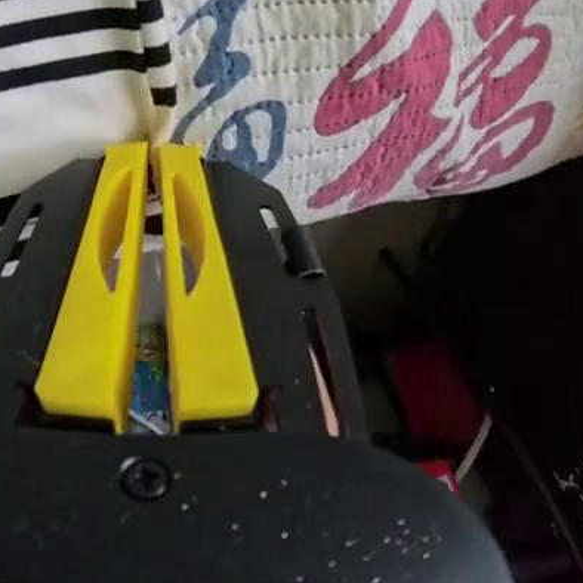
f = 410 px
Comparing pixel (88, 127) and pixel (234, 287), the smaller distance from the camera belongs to pixel (234, 287).
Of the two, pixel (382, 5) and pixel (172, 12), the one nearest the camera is pixel (172, 12).
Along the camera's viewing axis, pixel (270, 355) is seven centimetres out.
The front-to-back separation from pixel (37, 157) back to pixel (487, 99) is seven centimetres.
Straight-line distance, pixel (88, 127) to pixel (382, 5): eleven centimetres.
